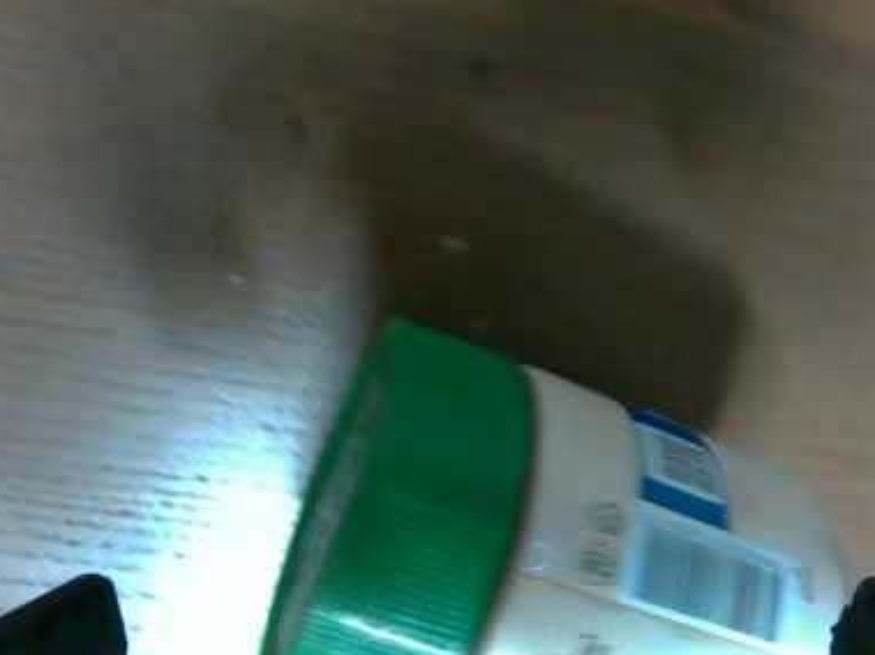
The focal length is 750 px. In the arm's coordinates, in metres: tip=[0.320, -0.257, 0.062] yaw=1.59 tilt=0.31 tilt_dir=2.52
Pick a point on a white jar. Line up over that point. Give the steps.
White jar: pixel (557, 600)
Spot straight below the gripper: (458, 598)
Error right in the image: about 0.013 m
Error up in the image: about -0.001 m
Image right, in the arm's axes = (cos(yaw), sin(yaw)) = (cos(1.59), sin(1.59)) = (-0.019, 1.000)
Image up, in the arm's axes = (-sin(yaw), cos(yaw)) = (-1.000, -0.019)
Move = error right * image right + error up * image up = 0.013 * (-0.019, 1.000) + (-0.001) * (-1.000, -0.019) = (0.001, 0.013) m
New position = tip + move = (0.320, -0.257) + (0.001, 0.013) = (0.321, -0.244) m
Length of the move = sqrt(0.001^2 + 0.013^2) = 0.013 m
Lined up before moving (within 0.02 m)? 0.013 < 0.02, so yes
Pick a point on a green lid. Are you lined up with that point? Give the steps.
Green lid: pixel (409, 517)
Spot straight below the gripper: (458, 598)
Error right in the image: about -0.007 m
Error up in the image: about 0.010 m
Image right, in the arm's axes = (cos(yaw), sin(yaw)) = (cos(1.59), sin(1.59)) = (-0.019, 1.000)
Image up, in the arm's axes = (-sin(yaw), cos(yaw)) = (-1.000, -0.019)
Move = error right * image right + error up * image up = -0.007 * (-0.019, 1.000) + 0.010 * (-1.000, -0.019) = (-0.010, -0.007) m
New position = tip + move = (0.320, -0.257) + (-0.010, -0.007) = (0.310, -0.264) m
Length of the move = sqrt((-0.010)^2 + (-0.007)^2) = 0.012 m
Lined up (within 0.02 m)? 0.012 < 0.02, so yes
